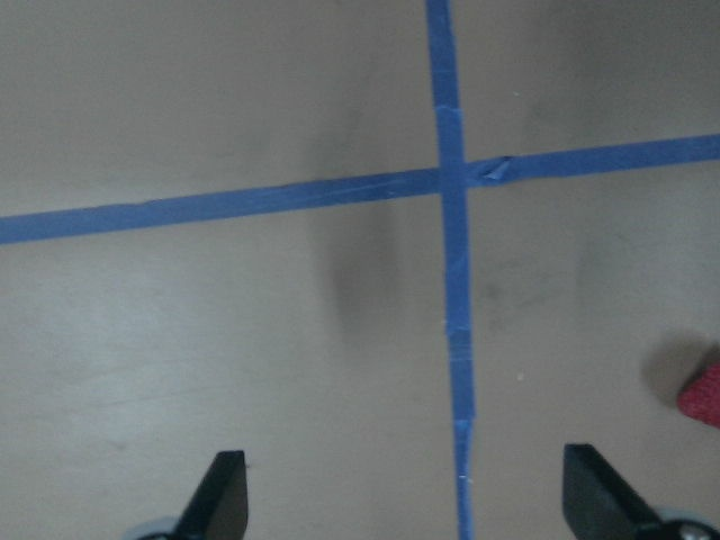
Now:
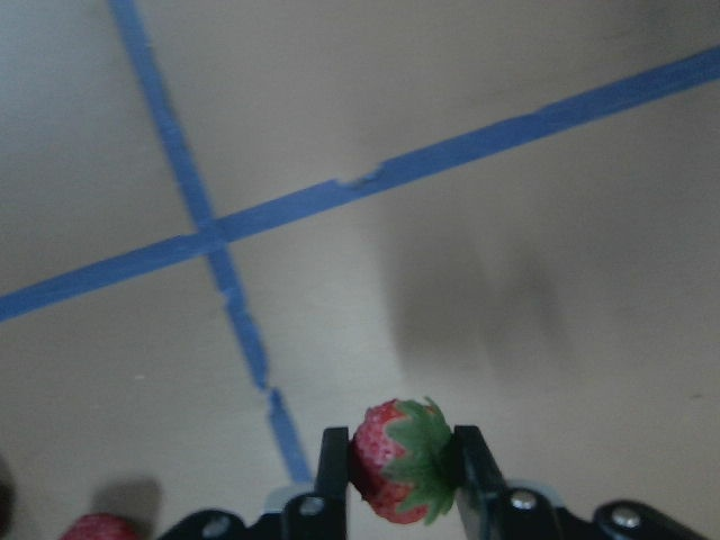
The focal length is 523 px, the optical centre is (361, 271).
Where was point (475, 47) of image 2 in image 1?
[85, 131]
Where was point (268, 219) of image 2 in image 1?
out of view
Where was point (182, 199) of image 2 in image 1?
out of view
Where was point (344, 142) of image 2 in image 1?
out of view
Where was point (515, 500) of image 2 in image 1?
on the gripper
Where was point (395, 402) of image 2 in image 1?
out of view
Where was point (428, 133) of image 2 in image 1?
[33, 199]
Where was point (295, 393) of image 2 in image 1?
out of view
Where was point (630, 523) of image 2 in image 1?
on the gripper
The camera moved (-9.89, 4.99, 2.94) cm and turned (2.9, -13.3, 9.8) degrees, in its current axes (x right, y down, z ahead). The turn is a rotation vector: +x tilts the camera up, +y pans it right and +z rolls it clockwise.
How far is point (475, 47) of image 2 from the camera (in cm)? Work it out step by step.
In image 1: (85, 131)
Lens distortion: small
With the camera's turn undone = (85, 131) rotated by (-2.9, 13.3, -9.8) degrees = (212, 204)
Parallax in x = 212 - 475 = -263 px
Pixels from centre = 212 - 361 = -149 px
Depth = (focal length * move right - pixels from centre * move ahead) / parallax = (523 * (-9.89) - (-149) * 2.94) / (-263) = (-5172.47 - (-438.06)) / (-263) = -4734.41 / (-263) = 18.0 cm
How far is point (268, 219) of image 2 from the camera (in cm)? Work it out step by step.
In image 1: out of view, so can't triangulate
Estimated depth ≈ 19.7 cm
